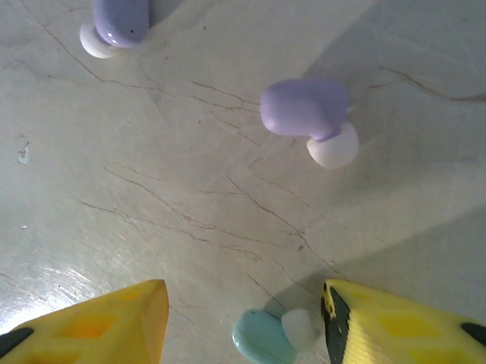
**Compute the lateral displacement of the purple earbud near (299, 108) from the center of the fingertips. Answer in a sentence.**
Relative to the jaws, the side-to-side position of the purple earbud near (299, 108) is 0.5 in to the right.

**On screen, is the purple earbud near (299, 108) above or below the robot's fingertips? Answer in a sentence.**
The purple earbud near (299, 108) appears above the robot's fingertips in the frame.

